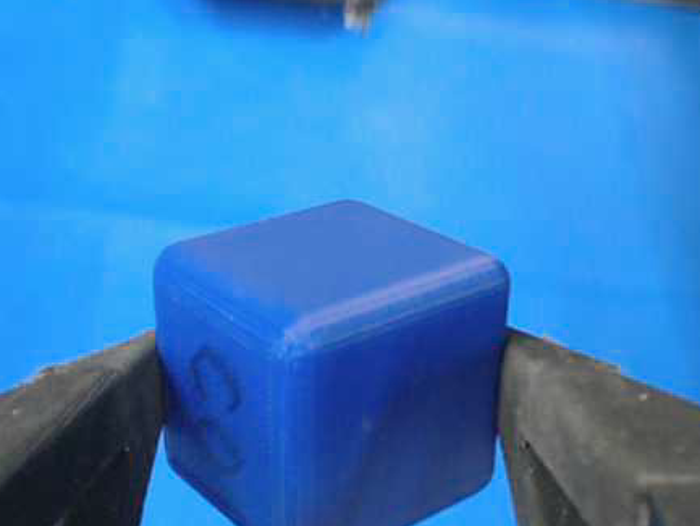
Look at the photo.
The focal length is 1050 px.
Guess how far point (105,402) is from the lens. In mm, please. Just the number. 124
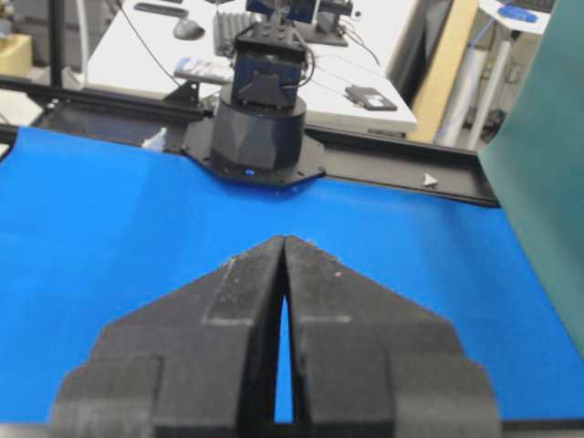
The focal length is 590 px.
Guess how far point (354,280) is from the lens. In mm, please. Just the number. 112
